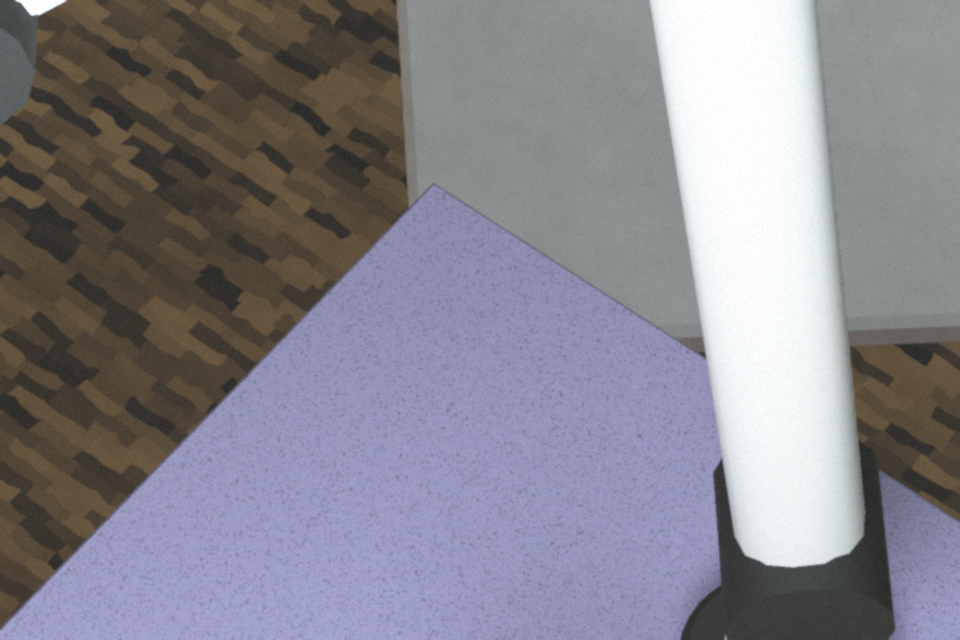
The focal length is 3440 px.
Operator: How far is the spot at (758, 618) from me, looking through this camera?
Robot: The depth is 1.42 meters.
Operator: How far is the spot at (96, 388) from me, looking through this camera?
Robot: The depth is 2.68 meters.
Operator: How far is the spot at (655, 64) from me, looking through this camera?
Robot: The depth is 2.28 meters.
Operator: How far is the spot at (730, 234) from me, looking through this camera?
Robot: The depth is 1.21 meters.
Operator: How far is the spot at (867, 299) from me, looking through this camera?
Robot: The depth is 2.18 meters.
Operator: How far is the spot at (875, 461) from me, looking through this camera?
Robot: The depth is 1.45 meters.
